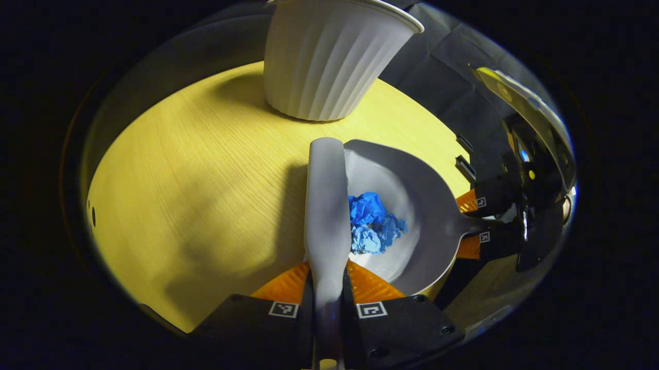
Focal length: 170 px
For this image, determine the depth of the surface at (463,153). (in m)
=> About 0.413 m
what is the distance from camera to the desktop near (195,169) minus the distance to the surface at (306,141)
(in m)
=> About -0.070 m
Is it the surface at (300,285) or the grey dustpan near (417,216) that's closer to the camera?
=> The surface at (300,285)
